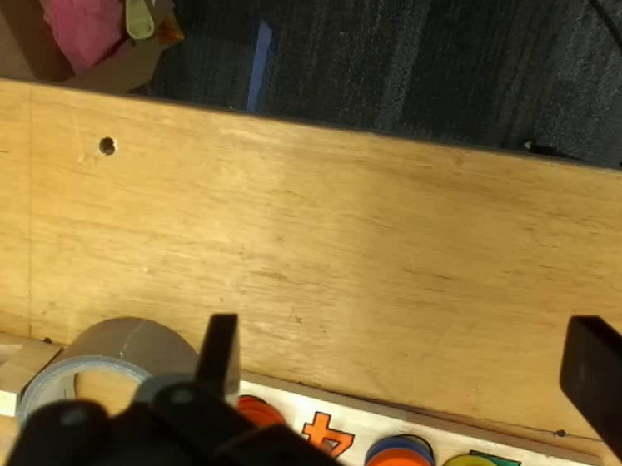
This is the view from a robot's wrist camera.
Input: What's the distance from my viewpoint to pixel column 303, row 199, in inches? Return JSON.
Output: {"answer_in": 12.3}
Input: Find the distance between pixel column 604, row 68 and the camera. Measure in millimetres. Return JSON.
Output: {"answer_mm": 1140}
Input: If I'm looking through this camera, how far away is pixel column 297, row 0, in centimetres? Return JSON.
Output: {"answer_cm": 113.6}
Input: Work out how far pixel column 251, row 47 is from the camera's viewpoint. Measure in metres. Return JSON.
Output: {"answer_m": 1.169}
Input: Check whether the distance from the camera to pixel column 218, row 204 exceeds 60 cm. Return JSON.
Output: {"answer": false}
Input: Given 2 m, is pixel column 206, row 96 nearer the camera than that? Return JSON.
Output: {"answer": true}
